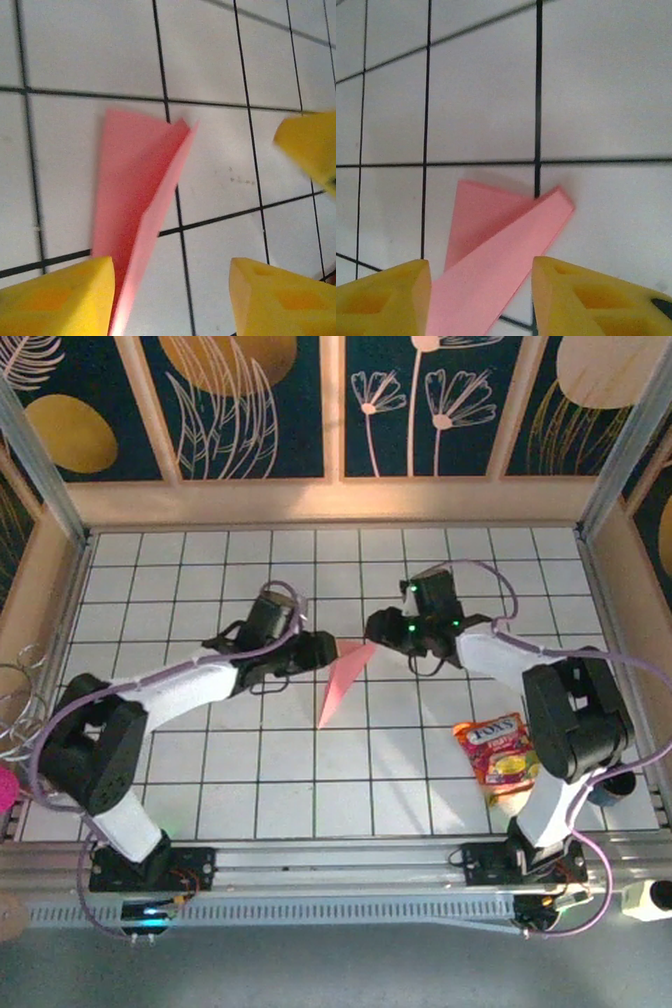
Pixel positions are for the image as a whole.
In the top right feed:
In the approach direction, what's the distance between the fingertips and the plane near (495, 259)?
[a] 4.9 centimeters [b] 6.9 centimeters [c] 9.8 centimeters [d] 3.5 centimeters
[b] 6.9 centimeters
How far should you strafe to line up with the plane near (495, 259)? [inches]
0.5 inches right
